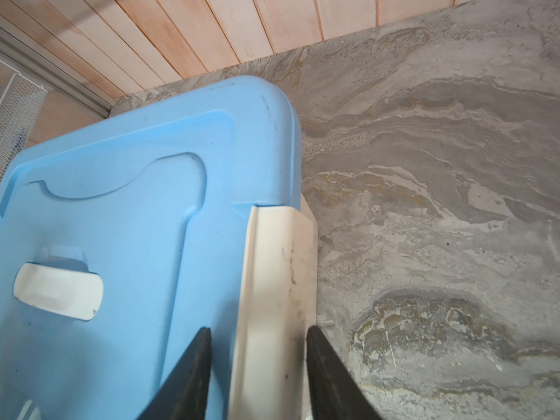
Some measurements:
Input: Need depth of the spot at (524, 385) from the camera. Measure in cm.
Output: 19.0
Input: Need depth of the spot at (292, 150) from the camera. Measure in cm.
Output: 10.9
Input: Need depth of the spot at (422, 133) from the camera. Measure in cm.
Output: 25.9
Input: Need depth of the spot at (118, 22) from the camera. Measure in cm.
Output: 35.5
Input: Need depth of the spot at (478, 310) from the camera. Measure in cm.
Output: 20.8
